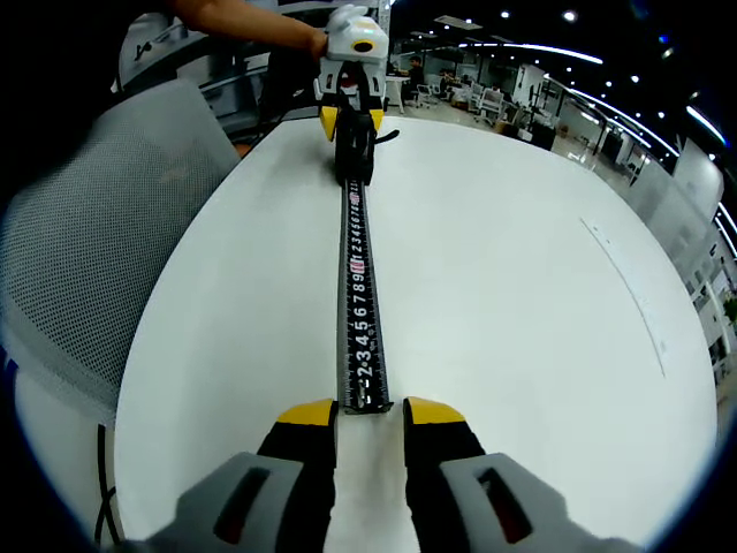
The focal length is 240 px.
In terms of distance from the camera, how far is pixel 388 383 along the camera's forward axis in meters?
0.138

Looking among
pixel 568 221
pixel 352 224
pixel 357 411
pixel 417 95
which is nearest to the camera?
pixel 357 411

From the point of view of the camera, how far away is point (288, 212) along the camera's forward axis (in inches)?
9.42

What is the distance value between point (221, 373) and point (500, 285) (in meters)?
0.226

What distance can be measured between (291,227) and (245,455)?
0.205m

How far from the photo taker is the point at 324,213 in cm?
23.9

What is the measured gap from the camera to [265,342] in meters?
0.149

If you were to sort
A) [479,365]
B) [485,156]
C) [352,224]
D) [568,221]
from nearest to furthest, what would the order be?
[479,365], [352,224], [568,221], [485,156]

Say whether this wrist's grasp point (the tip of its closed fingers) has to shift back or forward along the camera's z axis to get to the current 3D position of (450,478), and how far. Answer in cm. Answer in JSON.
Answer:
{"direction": "back", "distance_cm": 7.8}

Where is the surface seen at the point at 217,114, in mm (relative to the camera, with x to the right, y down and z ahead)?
(-942, -1032, 972)

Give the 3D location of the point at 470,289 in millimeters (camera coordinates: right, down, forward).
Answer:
(79, 4, 186)

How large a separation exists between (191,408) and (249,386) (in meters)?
0.049

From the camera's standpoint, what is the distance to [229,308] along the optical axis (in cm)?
16.3

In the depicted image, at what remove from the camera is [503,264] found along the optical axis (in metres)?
0.207

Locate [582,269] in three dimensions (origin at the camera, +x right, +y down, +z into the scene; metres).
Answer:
(0.254, -0.020, 0.215)

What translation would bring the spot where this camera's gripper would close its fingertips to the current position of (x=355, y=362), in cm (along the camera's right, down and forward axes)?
(-1.4, -2.0, 0.3)

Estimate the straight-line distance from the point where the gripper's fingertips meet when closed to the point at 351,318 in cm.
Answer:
5.0

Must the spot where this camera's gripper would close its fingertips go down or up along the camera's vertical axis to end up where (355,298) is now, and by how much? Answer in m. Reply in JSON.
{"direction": "up", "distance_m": 0.053}

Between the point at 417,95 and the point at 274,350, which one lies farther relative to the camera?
the point at 417,95

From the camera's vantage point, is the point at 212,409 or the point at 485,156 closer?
the point at 212,409

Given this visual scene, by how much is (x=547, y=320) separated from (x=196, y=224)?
378 mm

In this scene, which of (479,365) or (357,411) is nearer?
(357,411)

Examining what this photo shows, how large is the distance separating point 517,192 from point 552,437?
33.5cm

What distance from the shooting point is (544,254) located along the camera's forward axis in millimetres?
223

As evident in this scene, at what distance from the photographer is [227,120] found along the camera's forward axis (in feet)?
3.014

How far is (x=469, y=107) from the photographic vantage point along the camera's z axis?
3784 millimetres

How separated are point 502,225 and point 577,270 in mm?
111
